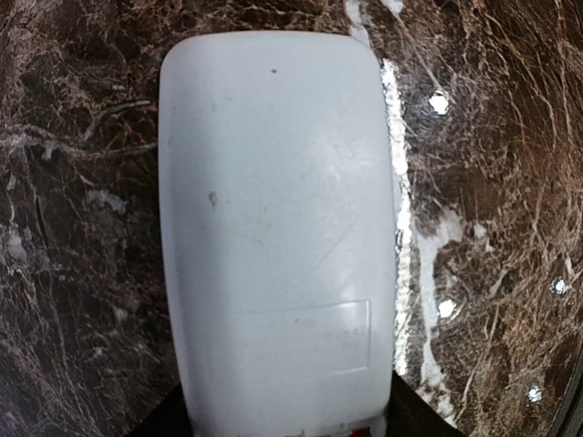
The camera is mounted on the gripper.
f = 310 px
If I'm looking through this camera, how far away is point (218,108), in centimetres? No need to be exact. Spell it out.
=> Six centimetres
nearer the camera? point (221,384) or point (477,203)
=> Point (221,384)
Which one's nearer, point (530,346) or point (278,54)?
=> Point (278,54)
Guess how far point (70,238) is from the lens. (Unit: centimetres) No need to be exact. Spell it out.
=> Nine centimetres
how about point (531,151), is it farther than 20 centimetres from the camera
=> Nope
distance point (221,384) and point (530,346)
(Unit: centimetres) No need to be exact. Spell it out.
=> Twelve centimetres
